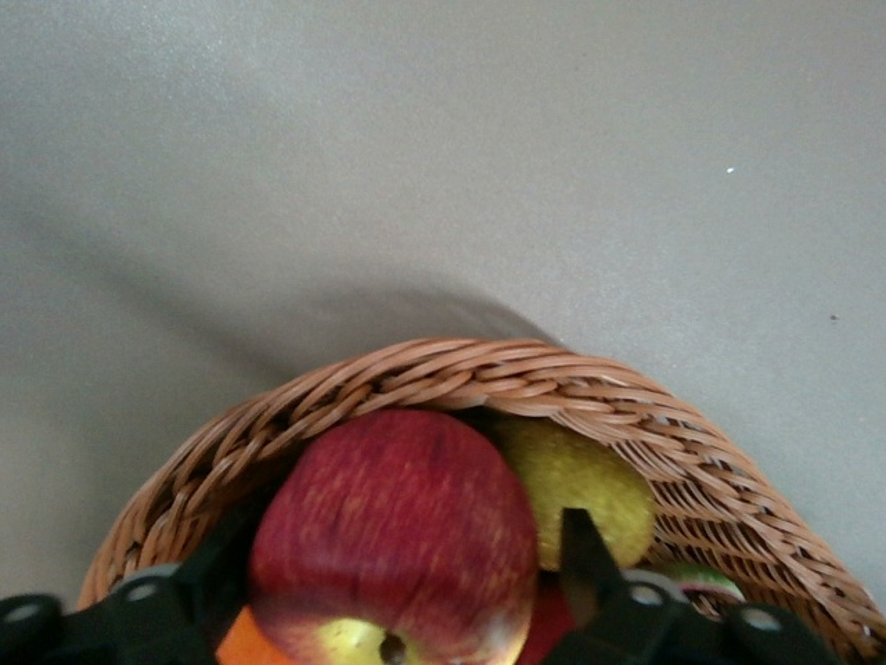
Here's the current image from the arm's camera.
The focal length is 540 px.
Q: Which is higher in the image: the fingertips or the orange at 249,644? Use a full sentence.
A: The fingertips are higher in the image.
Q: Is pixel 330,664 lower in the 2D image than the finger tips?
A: Yes.
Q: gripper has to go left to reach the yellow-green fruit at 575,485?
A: no
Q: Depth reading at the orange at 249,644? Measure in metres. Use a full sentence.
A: From where the picture was taken, the orange at 249,644 is about 0.144 meters away.
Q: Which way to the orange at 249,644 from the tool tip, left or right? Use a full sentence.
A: The orange at 249,644 is positioned to the gripper's left.
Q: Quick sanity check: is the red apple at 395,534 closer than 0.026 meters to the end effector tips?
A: no
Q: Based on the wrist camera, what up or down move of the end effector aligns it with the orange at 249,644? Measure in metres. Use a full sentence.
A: The tool-frame vertical offset from the gripper line to the orange at 249,644 comes out to 0.019 meters down.
